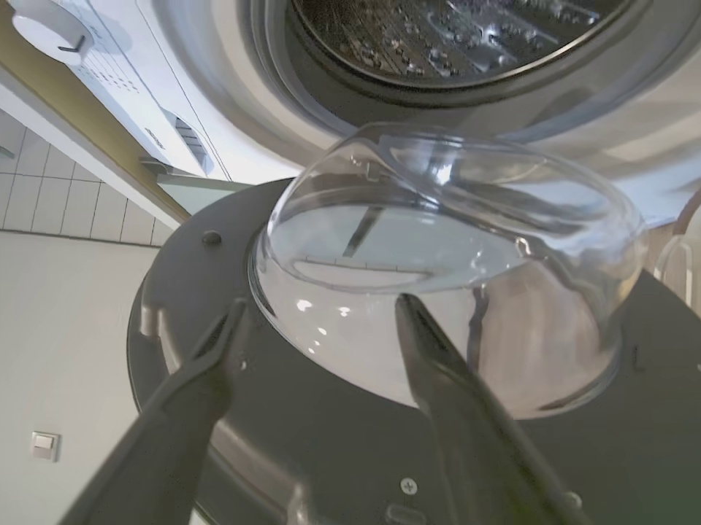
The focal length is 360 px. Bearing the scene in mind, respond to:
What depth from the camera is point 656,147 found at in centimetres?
34.6

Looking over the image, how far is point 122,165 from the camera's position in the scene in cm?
44.4

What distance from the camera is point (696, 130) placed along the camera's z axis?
31.5 cm

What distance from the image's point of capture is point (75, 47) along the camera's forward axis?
0.256 m

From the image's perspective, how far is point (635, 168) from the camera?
1.241 feet

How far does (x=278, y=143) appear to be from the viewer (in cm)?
38.4

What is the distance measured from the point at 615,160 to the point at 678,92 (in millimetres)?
97

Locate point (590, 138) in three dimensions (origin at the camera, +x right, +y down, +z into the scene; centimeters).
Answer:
(22.6, -11.8, 34.7)

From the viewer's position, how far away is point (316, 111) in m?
0.334

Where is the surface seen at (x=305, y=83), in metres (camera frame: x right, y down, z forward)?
(-0.040, -0.158, 0.311)

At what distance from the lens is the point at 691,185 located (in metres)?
0.380
